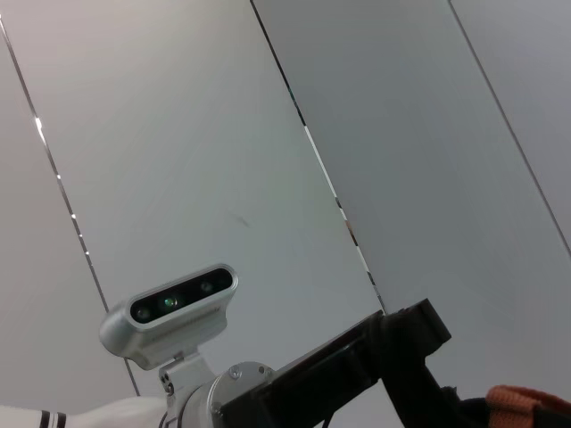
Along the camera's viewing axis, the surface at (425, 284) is 84.7 centimeters out.
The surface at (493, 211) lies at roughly 71.8 centimeters from the camera.
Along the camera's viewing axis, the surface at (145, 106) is 90.4 centimeters out.
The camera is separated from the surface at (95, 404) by 79.4 centimeters.
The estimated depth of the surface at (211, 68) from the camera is 95.1 centimeters.
